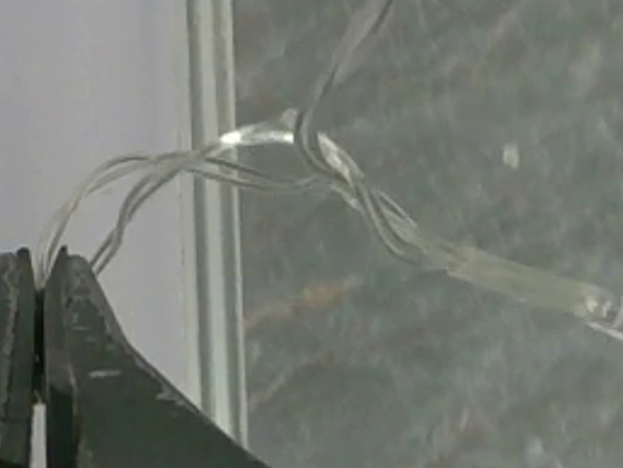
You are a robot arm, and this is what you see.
the depth at pixel (456, 20)?
21.4 inches.
Is pixel (328, 389) less than 10 inches from the camera?
No.
Please tell me the depth of pixel (304, 391) as seen from the camera.
21.5 inches.
how far away is pixel (369, 190) from the camera in this shot
21.4 inches.
